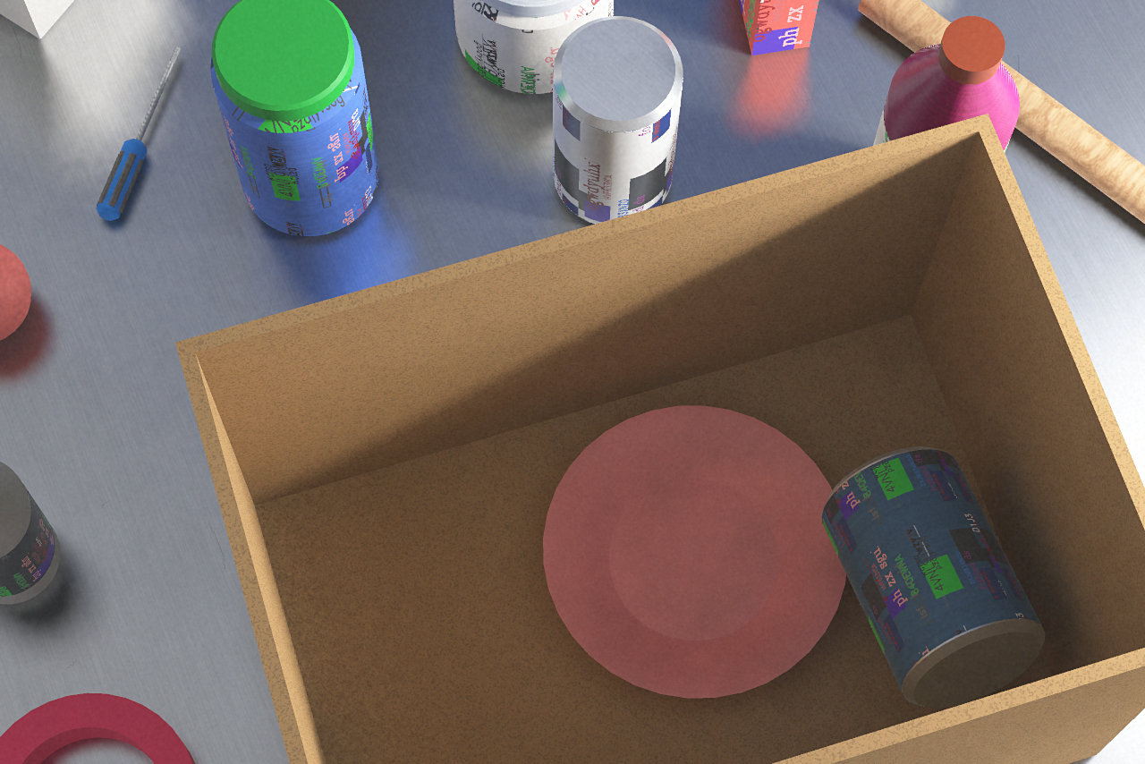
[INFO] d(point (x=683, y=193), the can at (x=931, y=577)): 0.29 meters
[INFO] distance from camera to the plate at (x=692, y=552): 1.21 meters
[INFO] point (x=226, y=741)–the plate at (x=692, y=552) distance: 0.26 meters
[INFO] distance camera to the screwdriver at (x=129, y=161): 1.28 meters
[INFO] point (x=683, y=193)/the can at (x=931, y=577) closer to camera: the can at (x=931, y=577)
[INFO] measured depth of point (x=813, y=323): 1.23 meters
